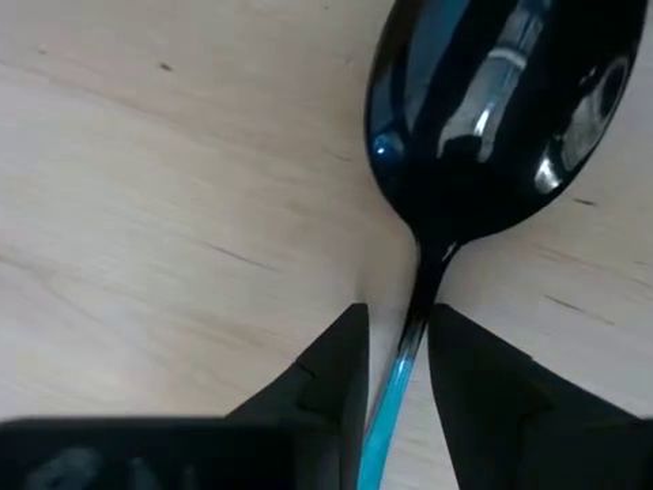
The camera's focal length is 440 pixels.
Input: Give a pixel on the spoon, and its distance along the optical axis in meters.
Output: (501,109), 0.072 metres
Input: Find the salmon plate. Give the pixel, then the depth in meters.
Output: I can't see the salmon plate here.
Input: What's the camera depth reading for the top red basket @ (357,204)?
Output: I don't see the top red basket anywhere in the frame.
